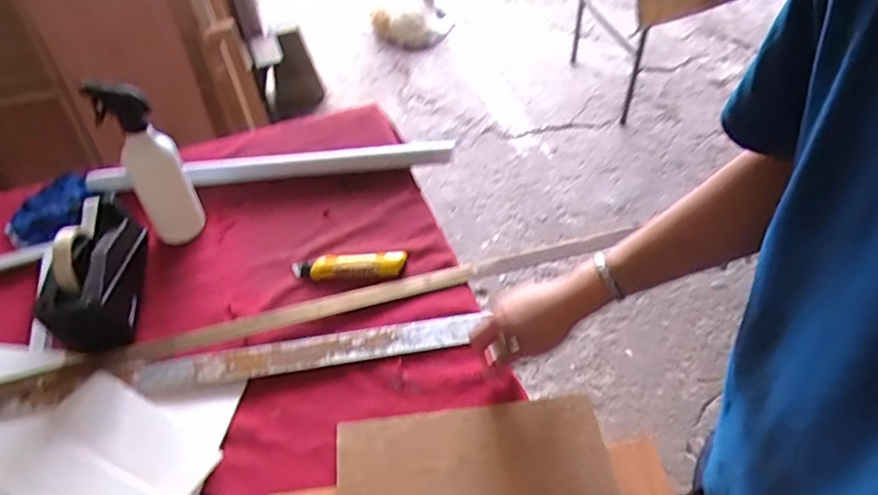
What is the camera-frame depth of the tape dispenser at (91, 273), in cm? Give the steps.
Edge pixels: (107, 194), (80, 353)
True size across the view ≈ 20.8 cm
Apparent size = sqrt((107 - 80)^2 + (353 - 194)^2) = 161 px
Focal length ≈ 560 px
Distance from the camera = focal length * true size / apparent size = 560 * 20.8 / 161 = 72.3 cm
